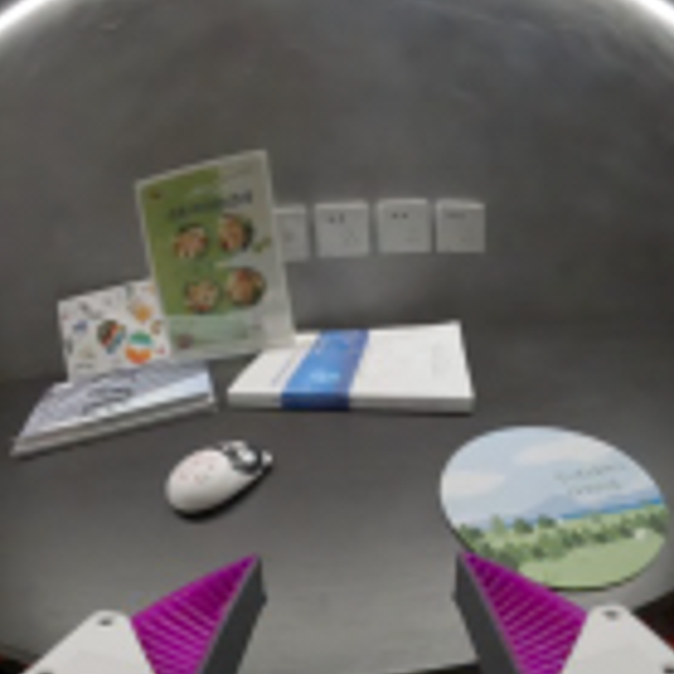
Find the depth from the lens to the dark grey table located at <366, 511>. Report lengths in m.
0.323
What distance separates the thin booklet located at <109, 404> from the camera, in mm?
531
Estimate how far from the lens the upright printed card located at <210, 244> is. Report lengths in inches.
24.6
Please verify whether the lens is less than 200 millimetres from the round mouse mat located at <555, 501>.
nope
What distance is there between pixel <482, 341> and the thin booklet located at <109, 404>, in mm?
603
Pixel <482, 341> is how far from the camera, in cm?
70.4
